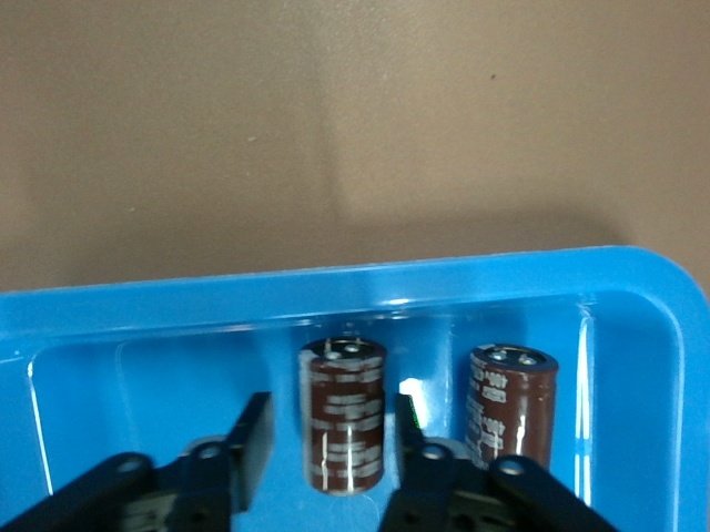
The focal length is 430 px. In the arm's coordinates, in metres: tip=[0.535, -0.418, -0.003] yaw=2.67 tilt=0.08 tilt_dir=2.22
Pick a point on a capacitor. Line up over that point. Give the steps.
Capacitor: at (345, 428)
Where the gripper would land: (331, 433)
Error right in the picture ≈ 0.004 m
Error up in the picture ≈ 0.013 m
Picture right, in the arm's axes = (cos(yaw), sin(yaw)) = (cos(2.67), sin(2.67)) = (-0.891, 0.454)
Picture up, in the arm's axes = (-sin(yaw), cos(yaw)) = (-0.454, -0.891)
Move = error right · picture right + error up · picture up = 0.004 · (-0.891, 0.454) + 0.013 · (-0.454, -0.891) = (-0.009, -0.010) m
Goal = tip + move = (0.535, -0.418) + (-0.009, -0.010) = (0.526, -0.428) m
Distance to move = √((-0.009)² + (-0.010)²) = 0.013 m
Lined up to begin with (within 0.02 m)? 0.013 < 0.02, so yes
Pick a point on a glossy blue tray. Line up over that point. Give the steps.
Glossy blue tray: at (620, 288)
Where the gripper would land: (331, 433)
Error right in the picture ≈ 0.092 m
Error up in the picture ≈ 0.058 m
Picture right, in the arm's axes = (cos(yaw), sin(yaw)) = (cos(2.67), sin(2.67)) = (-0.891, 0.454)
Picture up, in the arm's axes = (-sin(yaw), cos(yaw)) = (-0.454, -0.891)
Move = error right · picture right + error up · picture up = 0.092 · (-0.891, 0.454) + 0.058 · (-0.454, -0.891) = (-0.108, -0.010) m
Goal = tip + move = (0.535, -0.418) + (-0.108, -0.010) = (0.427, -0.428) m
Distance to move = √((-0.108)² + (-0.010)²) = 0.108 m
Lined up to begin with (within 0.02 m)? 0.108 ≥ 0.02, so no
